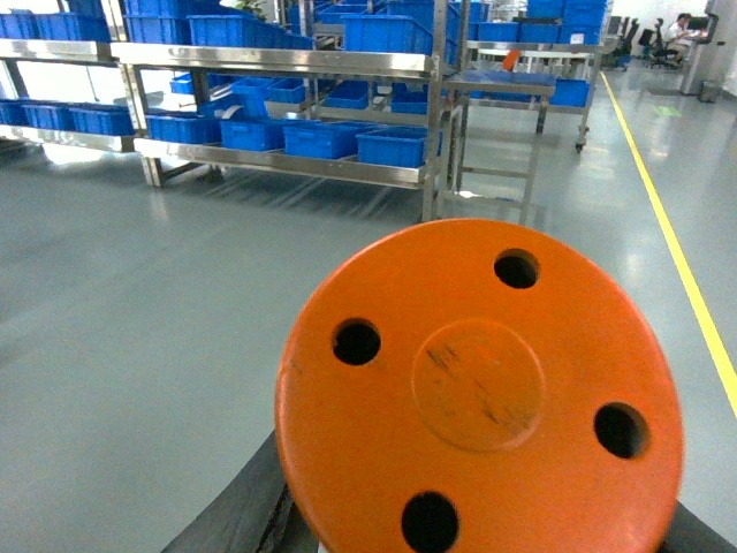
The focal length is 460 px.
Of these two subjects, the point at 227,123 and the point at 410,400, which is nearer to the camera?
the point at 410,400

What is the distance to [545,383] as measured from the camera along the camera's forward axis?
80 millimetres

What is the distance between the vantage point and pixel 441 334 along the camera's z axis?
0.273 ft

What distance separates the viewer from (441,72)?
2.226 metres

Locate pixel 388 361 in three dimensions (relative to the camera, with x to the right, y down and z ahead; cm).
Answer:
(0.2, 1.3, 8.2)

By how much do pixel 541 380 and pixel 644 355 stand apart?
1.8 cm

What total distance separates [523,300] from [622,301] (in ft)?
0.057

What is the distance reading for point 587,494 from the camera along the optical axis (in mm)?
73

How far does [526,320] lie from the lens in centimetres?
8.3

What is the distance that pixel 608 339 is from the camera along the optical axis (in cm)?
8.1

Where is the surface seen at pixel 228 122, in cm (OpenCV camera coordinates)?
(-87.0, -96.5, 270.3)

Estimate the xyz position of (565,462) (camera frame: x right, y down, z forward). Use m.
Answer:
(0.031, 0.029, 0.075)

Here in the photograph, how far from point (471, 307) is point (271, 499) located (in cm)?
4.8

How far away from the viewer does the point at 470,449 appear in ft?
0.250

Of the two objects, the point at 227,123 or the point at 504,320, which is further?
the point at 227,123

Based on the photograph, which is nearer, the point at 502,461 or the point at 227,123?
the point at 502,461

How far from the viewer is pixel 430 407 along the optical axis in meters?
0.079

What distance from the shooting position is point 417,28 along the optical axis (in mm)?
2163

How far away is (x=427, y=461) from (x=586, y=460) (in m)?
0.026

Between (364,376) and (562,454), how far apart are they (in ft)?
0.115
